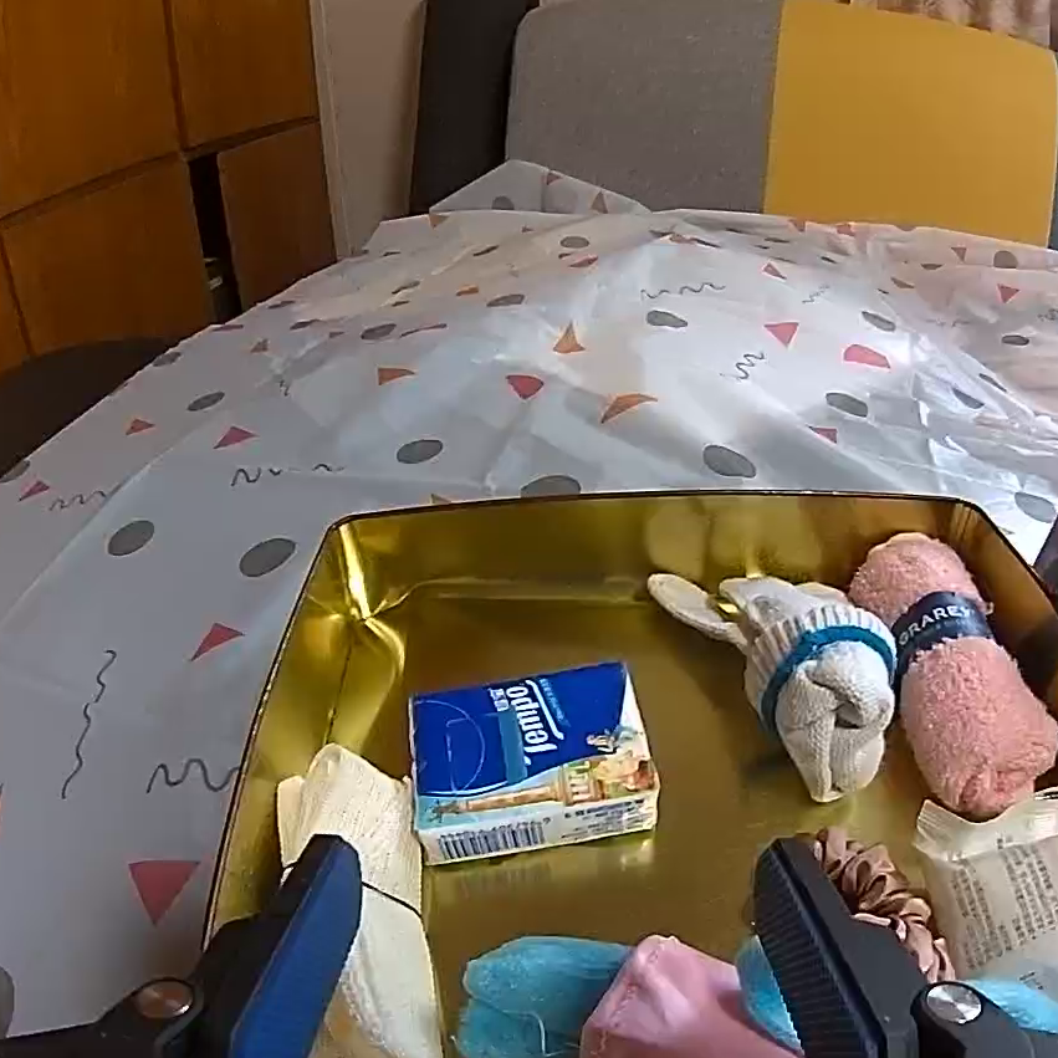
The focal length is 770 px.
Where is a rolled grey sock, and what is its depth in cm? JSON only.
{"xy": [817, 679], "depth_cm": 21.8}
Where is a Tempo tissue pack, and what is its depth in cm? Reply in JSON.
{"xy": [531, 766], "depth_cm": 22.7}
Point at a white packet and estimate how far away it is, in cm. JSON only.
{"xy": [1041, 897], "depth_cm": 17.4}
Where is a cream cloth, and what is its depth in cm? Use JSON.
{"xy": [376, 946], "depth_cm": 18.2}
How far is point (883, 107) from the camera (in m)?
0.724
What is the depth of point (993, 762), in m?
0.218
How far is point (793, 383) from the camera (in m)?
0.477
